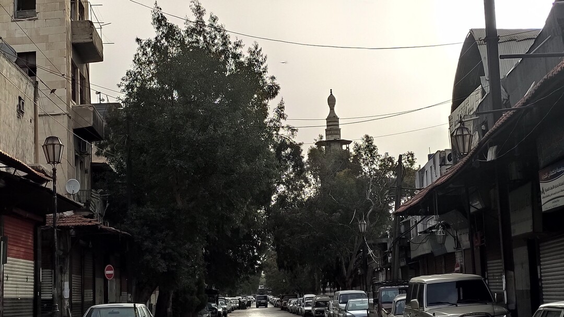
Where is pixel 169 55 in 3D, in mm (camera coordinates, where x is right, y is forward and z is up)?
(-5206, 32094, 4759)

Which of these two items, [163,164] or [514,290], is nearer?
[514,290]

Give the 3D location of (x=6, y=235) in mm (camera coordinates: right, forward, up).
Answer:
(-7328, 18422, -2038)

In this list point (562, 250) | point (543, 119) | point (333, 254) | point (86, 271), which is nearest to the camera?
point (543, 119)

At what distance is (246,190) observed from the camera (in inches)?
1177

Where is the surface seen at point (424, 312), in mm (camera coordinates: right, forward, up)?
(2860, 13945, -3096)

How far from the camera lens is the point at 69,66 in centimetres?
3184

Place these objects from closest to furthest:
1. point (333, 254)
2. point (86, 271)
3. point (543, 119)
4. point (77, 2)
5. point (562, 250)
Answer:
point (543, 119), point (562, 250), point (86, 271), point (77, 2), point (333, 254)

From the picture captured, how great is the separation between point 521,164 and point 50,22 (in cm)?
2258

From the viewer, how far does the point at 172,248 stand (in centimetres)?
3088

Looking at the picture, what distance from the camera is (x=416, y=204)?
2327 cm

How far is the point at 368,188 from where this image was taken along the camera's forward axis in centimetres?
5059

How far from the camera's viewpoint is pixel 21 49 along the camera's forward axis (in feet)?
104

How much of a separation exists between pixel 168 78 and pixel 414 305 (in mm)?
18692

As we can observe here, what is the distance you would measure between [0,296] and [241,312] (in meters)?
62.4

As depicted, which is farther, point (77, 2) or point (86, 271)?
point (77, 2)

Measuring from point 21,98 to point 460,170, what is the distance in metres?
15.9

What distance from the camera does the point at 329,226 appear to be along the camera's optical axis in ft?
167

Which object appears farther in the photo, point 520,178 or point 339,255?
point 339,255

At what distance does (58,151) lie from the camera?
18.9m

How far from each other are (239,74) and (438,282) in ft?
60.3

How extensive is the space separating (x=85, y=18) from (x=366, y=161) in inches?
918

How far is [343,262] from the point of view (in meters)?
52.2
